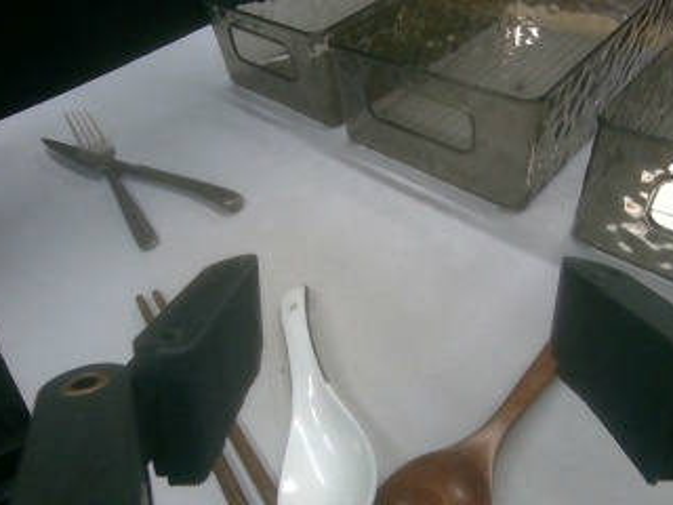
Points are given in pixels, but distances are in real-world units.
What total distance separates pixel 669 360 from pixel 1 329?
33.4 centimetres

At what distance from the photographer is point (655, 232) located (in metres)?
0.21

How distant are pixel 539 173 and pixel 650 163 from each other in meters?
0.07

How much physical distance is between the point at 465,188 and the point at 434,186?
0.02m

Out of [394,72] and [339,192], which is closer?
[394,72]

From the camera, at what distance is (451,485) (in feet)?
0.54

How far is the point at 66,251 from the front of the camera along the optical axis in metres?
0.32

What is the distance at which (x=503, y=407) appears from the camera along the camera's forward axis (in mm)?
186

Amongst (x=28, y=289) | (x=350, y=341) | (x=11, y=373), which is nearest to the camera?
(x=350, y=341)

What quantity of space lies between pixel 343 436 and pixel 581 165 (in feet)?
0.76

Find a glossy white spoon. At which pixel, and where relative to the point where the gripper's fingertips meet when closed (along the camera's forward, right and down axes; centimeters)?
(320,432), offset (8.2, -2.2, 6.8)

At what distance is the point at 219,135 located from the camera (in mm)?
392

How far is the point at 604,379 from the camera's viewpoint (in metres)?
0.08

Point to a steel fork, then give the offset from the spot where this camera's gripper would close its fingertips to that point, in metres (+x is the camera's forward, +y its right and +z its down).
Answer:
(114, 179), offset (0.255, -0.188, -0.065)

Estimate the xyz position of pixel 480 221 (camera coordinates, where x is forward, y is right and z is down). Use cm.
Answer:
(27.4, 8.8, -1.9)

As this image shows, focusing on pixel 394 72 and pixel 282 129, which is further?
pixel 282 129

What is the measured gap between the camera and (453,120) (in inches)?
10.46

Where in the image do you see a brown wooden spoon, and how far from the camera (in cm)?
(465, 463), 17.2 cm

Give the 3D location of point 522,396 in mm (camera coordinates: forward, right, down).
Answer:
(189, 80, 62)

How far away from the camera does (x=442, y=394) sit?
20.7 cm
